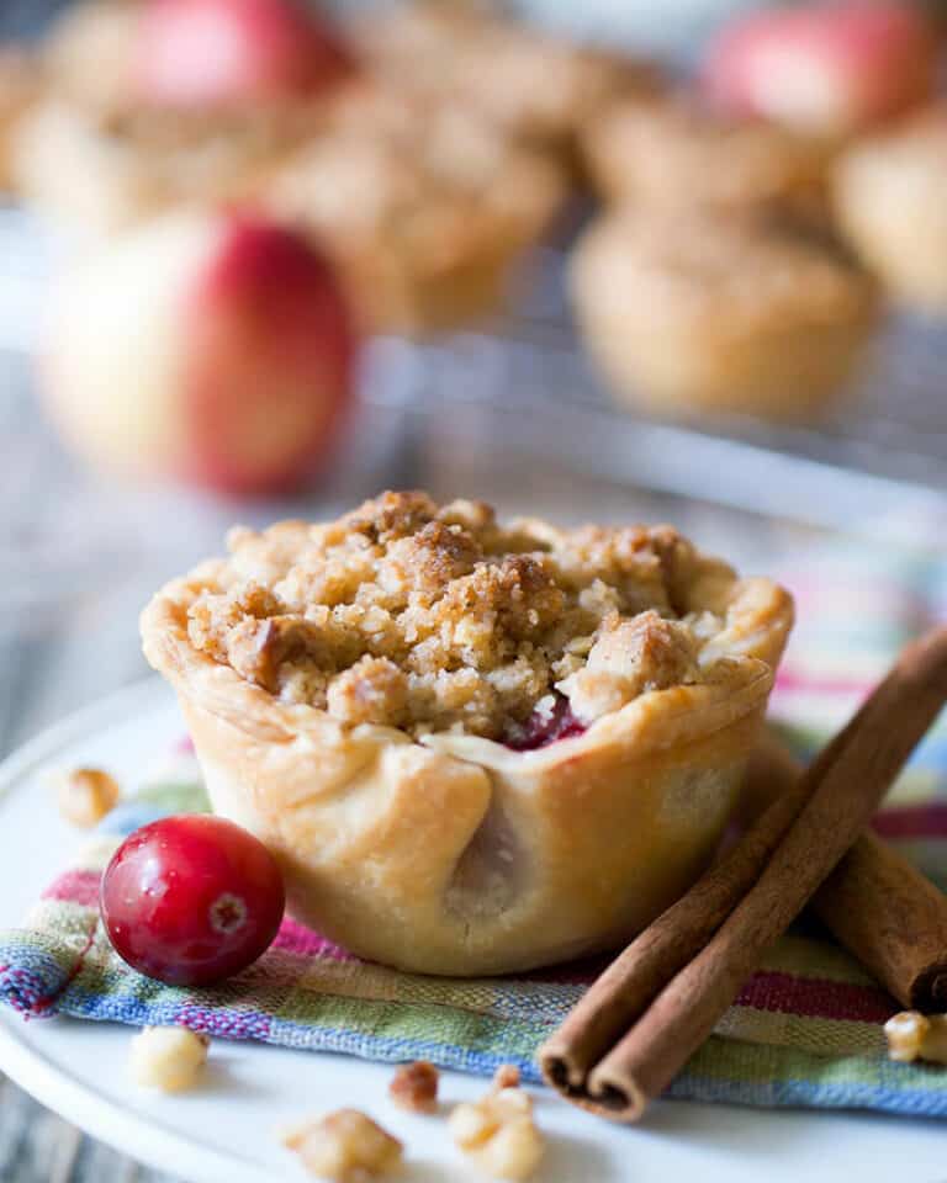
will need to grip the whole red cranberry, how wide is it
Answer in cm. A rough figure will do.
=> 2cm
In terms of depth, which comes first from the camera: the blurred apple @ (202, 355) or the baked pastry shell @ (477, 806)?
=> the baked pastry shell
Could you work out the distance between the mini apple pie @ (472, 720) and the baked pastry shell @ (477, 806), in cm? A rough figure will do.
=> 1cm
